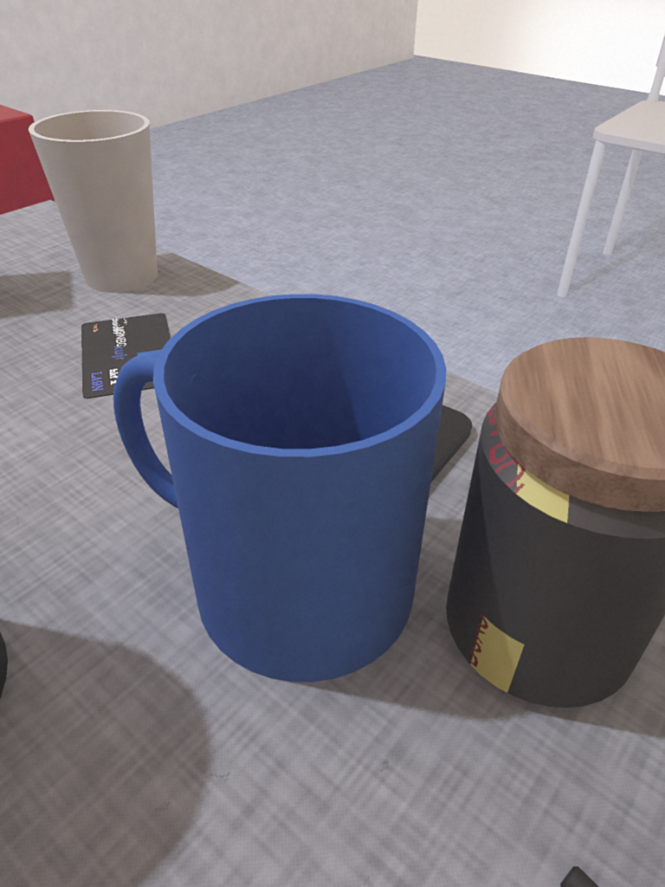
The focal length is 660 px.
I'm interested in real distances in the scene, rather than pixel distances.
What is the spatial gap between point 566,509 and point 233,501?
0.090m

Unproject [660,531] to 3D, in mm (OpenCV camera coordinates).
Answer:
(85, 23, 169)

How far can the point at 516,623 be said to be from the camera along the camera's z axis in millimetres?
206

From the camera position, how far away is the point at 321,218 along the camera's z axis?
238.6cm

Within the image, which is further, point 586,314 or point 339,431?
point 586,314

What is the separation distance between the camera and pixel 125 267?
0.452m

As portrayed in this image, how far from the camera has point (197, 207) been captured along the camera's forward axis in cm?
245.6

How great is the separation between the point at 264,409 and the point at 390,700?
0.387ft

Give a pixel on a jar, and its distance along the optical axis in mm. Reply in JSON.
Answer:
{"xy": [565, 523], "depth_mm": 173}

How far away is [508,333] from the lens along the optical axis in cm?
177.7

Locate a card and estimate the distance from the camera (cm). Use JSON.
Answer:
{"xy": [118, 348], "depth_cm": 40.5}

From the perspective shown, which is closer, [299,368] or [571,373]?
[571,373]

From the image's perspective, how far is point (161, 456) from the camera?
1.082ft

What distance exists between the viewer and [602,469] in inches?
6.38

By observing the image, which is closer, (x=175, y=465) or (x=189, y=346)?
(x=175, y=465)

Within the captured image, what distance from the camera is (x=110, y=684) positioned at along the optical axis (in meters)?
0.235

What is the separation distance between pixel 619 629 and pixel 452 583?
2.45 inches

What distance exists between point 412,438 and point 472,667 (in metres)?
0.108

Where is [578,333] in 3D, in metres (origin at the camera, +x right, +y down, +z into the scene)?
(0.670, -0.300, 1.785)
